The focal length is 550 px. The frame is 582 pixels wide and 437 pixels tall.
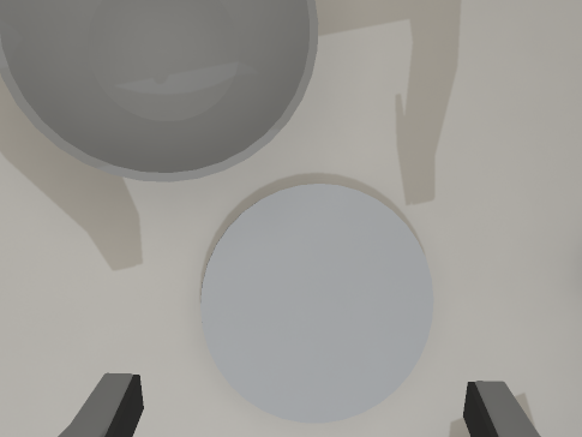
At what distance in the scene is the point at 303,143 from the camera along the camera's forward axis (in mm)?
221

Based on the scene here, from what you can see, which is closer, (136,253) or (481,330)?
(136,253)

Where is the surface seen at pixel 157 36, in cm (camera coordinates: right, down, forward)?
(-5.0, -6.8, 20.8)

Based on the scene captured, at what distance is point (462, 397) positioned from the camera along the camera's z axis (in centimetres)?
23.0

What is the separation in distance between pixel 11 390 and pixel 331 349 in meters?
0.12

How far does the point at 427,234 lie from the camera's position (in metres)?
0.23

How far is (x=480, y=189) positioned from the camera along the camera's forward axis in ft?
0.77

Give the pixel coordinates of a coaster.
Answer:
[317, 303]

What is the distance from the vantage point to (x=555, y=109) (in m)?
0.24

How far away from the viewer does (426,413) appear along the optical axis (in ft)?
0.75

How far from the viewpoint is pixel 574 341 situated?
0.24m

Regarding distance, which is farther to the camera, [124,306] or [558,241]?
[558,241]

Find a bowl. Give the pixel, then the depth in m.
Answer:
[156, 72], 0.207 m

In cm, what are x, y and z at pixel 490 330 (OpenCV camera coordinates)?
(8.4, 4.7, 23.3)

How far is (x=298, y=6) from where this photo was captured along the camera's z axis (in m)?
0.20

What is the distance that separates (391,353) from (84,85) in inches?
6.10

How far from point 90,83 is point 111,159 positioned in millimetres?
38

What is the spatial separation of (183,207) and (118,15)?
0.07m

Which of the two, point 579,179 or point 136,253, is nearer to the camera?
point 136,253
